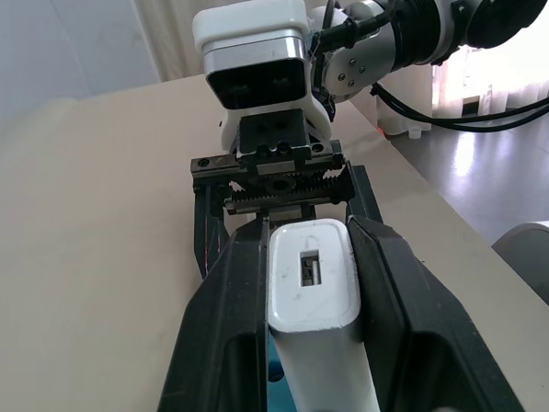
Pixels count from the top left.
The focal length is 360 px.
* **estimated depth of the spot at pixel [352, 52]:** 0.235 metres.
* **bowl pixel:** Not in this picture.
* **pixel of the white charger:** [312, 285]
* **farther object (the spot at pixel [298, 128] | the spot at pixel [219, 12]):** The spot at pixel [298, 128].
